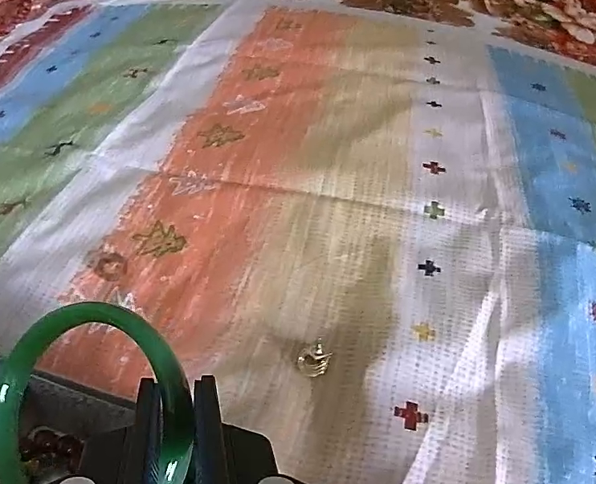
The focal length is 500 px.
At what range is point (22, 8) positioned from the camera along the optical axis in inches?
28.94

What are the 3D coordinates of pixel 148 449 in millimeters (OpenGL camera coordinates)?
(-28, -40, -86)

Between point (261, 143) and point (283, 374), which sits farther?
point (261, 143)

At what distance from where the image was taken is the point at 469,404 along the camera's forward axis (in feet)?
0.871

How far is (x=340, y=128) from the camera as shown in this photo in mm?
449

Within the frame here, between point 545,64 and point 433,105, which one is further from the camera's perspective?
point 545,64

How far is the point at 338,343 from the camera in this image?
0.953 ft

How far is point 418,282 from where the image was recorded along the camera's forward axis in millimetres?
324

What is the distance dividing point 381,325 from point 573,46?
0.673 m

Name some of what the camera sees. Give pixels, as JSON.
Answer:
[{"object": "brownish ring", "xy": [108, 263]}, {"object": "small gold ring", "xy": [312, 361]}, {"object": "green bangle", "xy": [17, 384]}]

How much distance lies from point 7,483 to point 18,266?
10.21 inches

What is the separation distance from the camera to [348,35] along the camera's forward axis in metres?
0.607

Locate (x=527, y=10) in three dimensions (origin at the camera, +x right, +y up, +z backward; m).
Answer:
(0.418, 0.397, -0.726)

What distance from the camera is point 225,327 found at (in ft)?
0.970

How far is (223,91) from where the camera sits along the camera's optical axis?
0.497 m

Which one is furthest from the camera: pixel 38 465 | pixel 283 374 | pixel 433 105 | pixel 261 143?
pixel 433 105

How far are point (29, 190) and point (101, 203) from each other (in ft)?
0.244

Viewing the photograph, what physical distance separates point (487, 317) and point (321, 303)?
111mm
